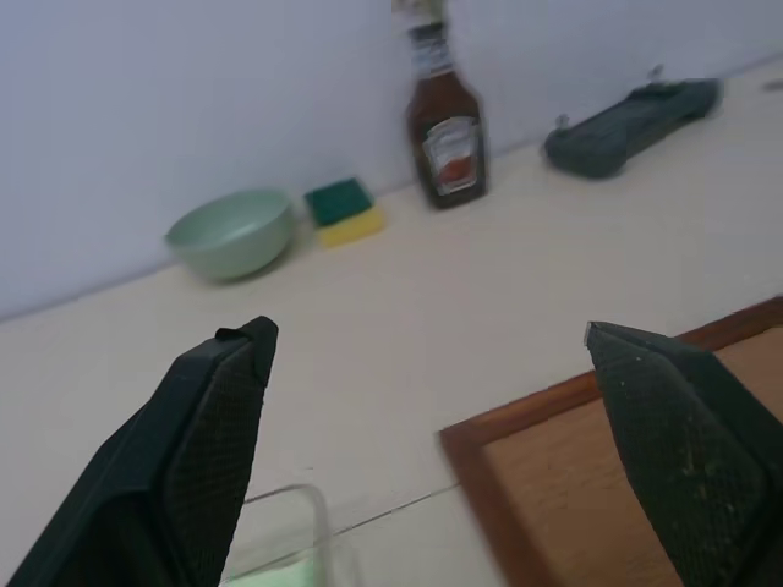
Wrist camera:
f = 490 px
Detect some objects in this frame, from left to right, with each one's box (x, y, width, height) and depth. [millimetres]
- green bowl: [165, 190, 130, 90]; 539 mm
- yellow green sponge: [306, 179, 79, 69]; 509 mm
- brown sauce bottle: [407, 23, 81, 186]; 474 mm
- brown wooden tray: [440, 297, 343, 290]; 252 mm
- dark gray plastic object: [544, 79, 178, 100]; 480 mm

